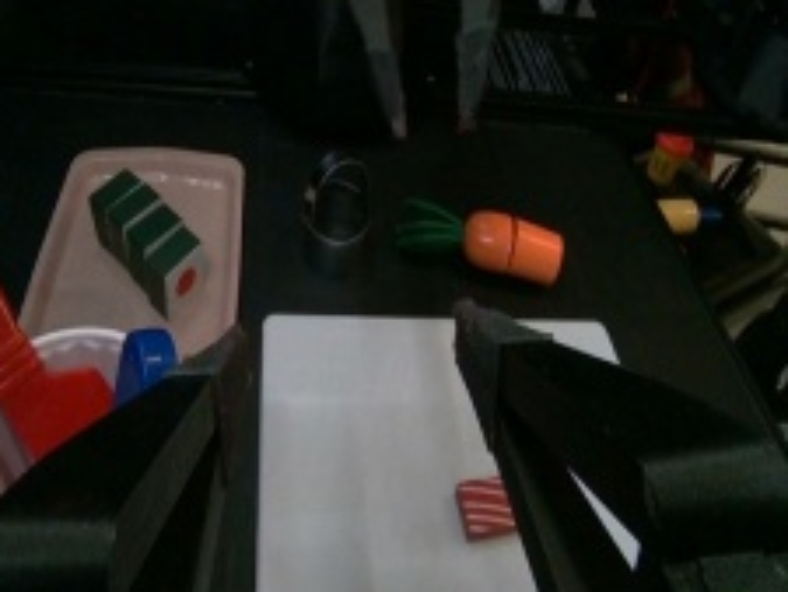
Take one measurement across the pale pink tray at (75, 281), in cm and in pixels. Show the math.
Real size ~ 14.8 cm
Opposite edges: (47, 233), (241, 260)
Size in the image = sqrt((241 - 47)**2 + (260 - 233)**2) = 196 px
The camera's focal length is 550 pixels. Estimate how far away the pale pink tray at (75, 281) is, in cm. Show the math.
Distance from the camera = focal length * real size / size in the image = 550 * 14.8 / 196 = 41.5 cm
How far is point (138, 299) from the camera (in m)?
0.404
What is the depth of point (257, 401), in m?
0.369
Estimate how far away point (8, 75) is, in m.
0.526
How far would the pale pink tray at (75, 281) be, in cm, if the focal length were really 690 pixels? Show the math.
Distance from the camera = focal length * real size / size in the image = 690 * 14.8 / 196 = 52.1 cm
